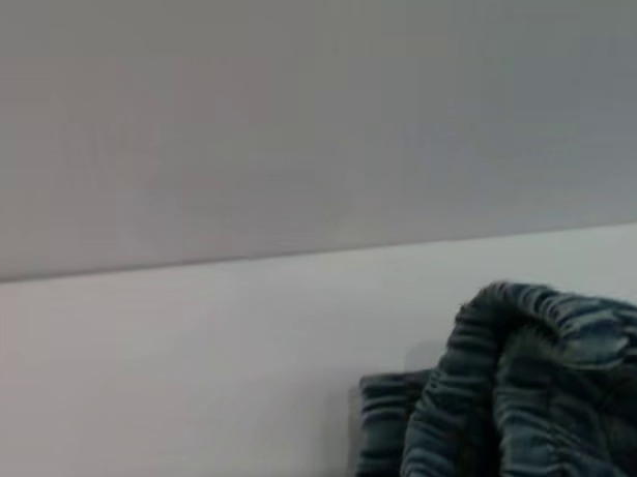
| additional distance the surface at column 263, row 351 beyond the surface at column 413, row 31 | 4.6 centimeters. |
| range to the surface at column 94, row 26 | 25.6 centimeters. |
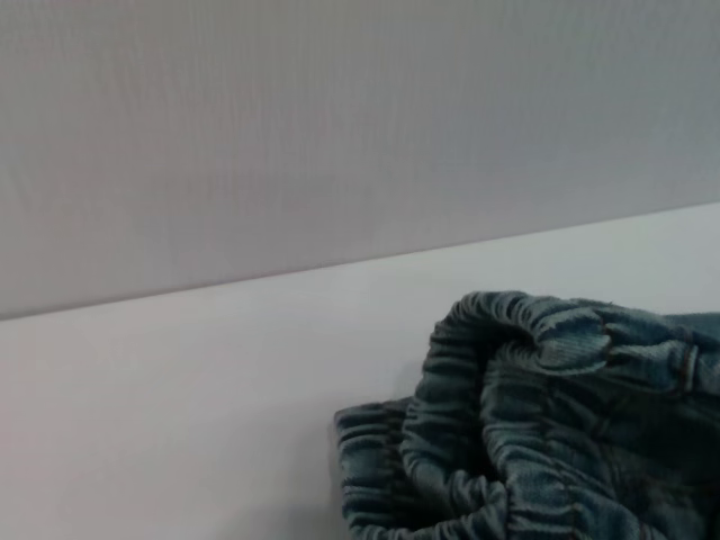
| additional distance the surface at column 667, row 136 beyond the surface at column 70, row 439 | 5.8 centimeters. |
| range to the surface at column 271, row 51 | 26.3 centimeters. |
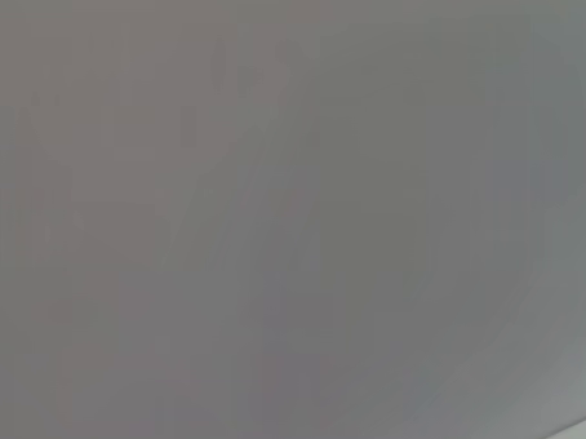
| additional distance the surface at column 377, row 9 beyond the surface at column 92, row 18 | 6.2 centimeters. |
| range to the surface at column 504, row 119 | 46.2 centimeters. |
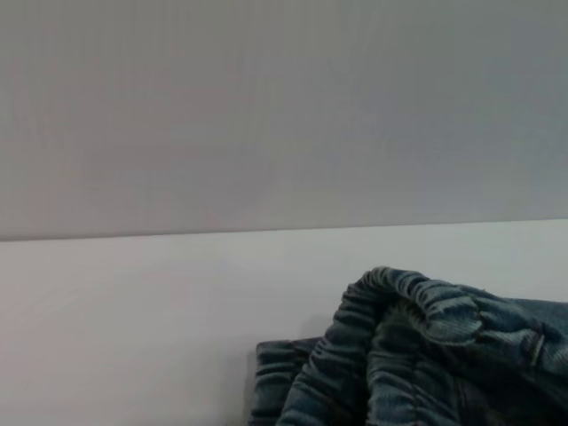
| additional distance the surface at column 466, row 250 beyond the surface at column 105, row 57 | 12.6 centimeters. |
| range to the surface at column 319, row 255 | 37.3 centimeters. |
